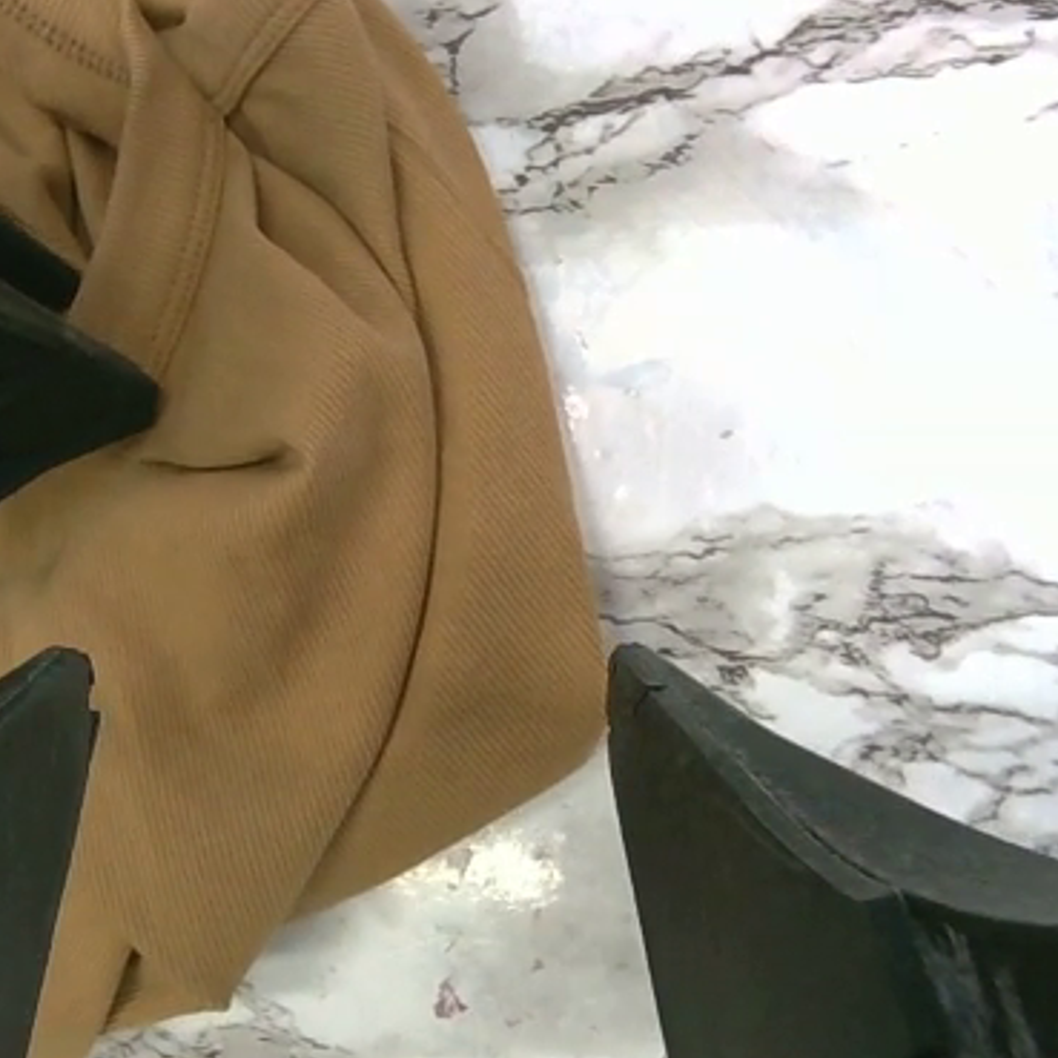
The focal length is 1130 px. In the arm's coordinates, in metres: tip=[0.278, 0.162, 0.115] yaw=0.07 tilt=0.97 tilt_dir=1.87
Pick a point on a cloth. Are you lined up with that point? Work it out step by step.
Cloth: pixel (319, 592)
Where the gripper would land if it went straight down: (487, 650)
Error right in the image: about -0.030 m
Error up in the image: about 0.012 m
Image right, in the arm's axes = (cos(yaw), sin(yaw)) = (cos(0.07), sin(0.07)) = (0.998, 0.070)
Image up, in the arm's axes = (-sin(yaw), cos(yaw)) = (-0.070, 0.998)
Move = error right * image right + error up * image up = -0.030 * (0.998, 0.070) + 0.012 * (-0.070, 0.998) = (-0.031, 0.010) m
New position = tip + move = (0.278, 0.162) + (-0.031, 0.010) = (0.247, 0.172) m
Distance to move = sqrt((-0.031)^2 + 0.010^2) = 0.033 m
Lined up (within 0.02 m)? 0.033 >= 0.02, so no
